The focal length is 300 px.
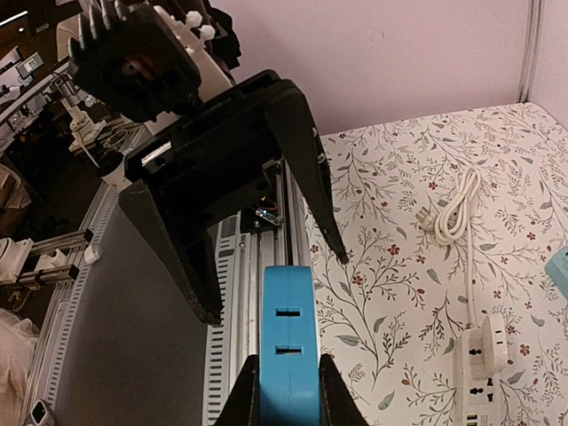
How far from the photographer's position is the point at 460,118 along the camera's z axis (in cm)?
63.2

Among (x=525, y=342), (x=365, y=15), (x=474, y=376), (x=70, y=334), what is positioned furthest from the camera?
(x=365, y=15)

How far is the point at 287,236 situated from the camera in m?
0.52

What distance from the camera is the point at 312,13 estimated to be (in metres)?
0.54

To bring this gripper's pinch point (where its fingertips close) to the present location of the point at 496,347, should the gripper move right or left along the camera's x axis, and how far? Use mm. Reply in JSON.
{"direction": "right", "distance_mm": 219}

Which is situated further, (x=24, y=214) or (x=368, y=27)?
(x=24, y=214)

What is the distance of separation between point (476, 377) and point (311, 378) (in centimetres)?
32.9

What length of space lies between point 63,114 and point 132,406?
12.173 feet

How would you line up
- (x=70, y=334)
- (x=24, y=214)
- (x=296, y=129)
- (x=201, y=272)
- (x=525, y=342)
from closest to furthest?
(x=296, y=129) → (x=201, y=272) → (x=525, y=342) → (x=70, y=334) → (x=24, y=214)

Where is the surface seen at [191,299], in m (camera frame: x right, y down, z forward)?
(-0.042, 0.040, 0.128)

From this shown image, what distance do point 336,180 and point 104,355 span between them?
1.818 feet

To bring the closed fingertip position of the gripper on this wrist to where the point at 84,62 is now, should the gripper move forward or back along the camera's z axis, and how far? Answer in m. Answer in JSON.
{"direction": "back", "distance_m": 0.019}

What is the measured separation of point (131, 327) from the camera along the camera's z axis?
46.5 centimetres

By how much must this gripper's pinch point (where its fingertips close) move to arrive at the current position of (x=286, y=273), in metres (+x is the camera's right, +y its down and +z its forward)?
(-0.001, -0.032, 0.007)

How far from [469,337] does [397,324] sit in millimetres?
102

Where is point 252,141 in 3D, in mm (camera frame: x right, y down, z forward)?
(-18, -38, 163)

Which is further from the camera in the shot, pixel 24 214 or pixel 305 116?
pixel 24 214

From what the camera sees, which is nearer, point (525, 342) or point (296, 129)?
point (296, 129)

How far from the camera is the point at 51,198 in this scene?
261.3 cm

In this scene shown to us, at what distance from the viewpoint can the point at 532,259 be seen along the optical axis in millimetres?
364

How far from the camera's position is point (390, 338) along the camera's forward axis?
36.3 centimetres

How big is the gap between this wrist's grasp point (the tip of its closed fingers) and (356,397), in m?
0.30

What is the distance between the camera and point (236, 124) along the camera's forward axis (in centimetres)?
14.5

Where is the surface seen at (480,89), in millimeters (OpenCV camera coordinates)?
(530, -332, 659)

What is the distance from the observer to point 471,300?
0.35 meters

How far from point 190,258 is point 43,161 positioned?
404.2 cm

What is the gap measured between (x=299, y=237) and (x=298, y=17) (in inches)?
17.78
